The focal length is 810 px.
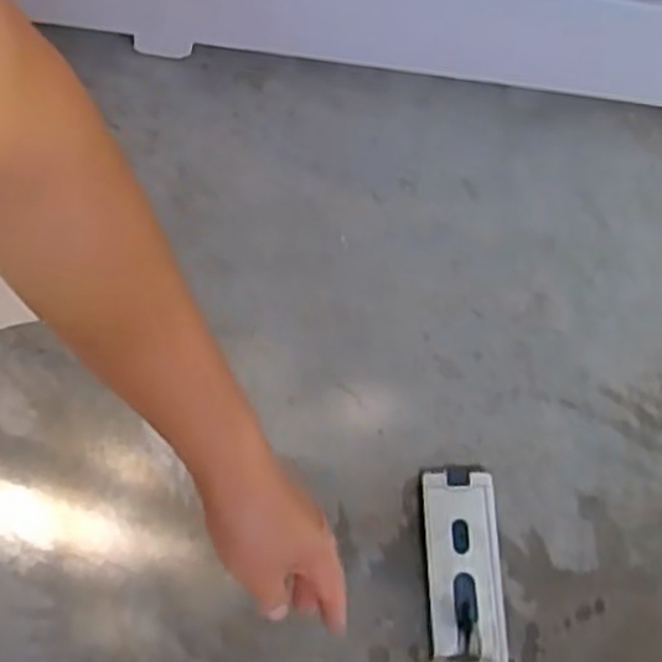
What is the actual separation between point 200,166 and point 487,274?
536 millimetres

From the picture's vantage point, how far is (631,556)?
1.441 m

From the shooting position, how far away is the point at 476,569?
4.568 feet

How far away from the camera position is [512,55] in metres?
1.245

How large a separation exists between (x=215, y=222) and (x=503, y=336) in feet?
1.751

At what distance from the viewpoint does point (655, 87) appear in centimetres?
137.3

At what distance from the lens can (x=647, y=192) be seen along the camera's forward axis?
5.105ft

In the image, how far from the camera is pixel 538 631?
141.4 cm

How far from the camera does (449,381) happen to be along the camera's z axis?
1431 mm

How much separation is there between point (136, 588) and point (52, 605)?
122 millimetres

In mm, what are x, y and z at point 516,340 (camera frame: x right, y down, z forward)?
(311, -2, 1476)

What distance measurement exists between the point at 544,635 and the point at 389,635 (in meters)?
0.237

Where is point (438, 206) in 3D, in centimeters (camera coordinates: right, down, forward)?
(18.3, -22.8, 143.0)

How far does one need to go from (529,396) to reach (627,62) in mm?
570

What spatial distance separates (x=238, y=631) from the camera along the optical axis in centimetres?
128.6

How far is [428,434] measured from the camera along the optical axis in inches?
55.86

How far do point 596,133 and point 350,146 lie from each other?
473 millimetres

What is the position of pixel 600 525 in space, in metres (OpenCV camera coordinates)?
(0.421, 0.286, 1.454)
